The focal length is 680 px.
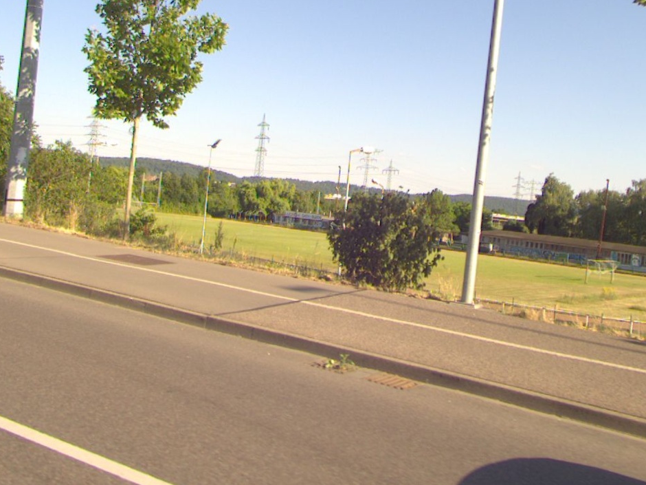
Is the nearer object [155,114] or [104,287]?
[104,287]

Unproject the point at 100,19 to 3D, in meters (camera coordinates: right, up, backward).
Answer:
(-5.33, 5.15, -16.26)

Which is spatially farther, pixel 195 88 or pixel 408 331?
pixel 195 88

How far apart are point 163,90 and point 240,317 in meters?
9.78

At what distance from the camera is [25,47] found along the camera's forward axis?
17.8m

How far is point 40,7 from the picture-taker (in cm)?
1799

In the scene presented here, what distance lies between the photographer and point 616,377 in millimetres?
7191

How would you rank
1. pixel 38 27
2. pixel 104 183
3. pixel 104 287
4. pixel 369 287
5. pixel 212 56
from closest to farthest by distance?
pixel 104 287, pixel 369 287, pixel 212 56, pixel 38 27, pixel 104 183

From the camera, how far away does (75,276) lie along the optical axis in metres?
10.2

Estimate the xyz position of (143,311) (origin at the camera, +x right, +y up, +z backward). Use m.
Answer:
(-2.26, -0.84, -8.73)

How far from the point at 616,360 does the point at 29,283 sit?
792cm

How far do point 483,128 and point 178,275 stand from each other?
5.55 metres

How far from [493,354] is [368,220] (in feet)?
18.9

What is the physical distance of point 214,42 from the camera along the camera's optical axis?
16.9 metres

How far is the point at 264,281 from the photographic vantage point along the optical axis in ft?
38.6

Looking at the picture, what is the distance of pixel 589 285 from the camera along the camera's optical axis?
70109 mm

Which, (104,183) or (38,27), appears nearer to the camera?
(38,27)

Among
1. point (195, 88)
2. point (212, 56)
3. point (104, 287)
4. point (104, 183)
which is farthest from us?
point (104, 183)

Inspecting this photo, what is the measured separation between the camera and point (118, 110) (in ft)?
52.7

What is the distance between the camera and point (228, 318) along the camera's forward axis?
8.30 metres

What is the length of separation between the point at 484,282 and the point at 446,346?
182 feet

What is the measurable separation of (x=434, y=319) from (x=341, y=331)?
194 cm

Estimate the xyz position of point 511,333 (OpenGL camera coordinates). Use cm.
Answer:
(255, -118, -912)
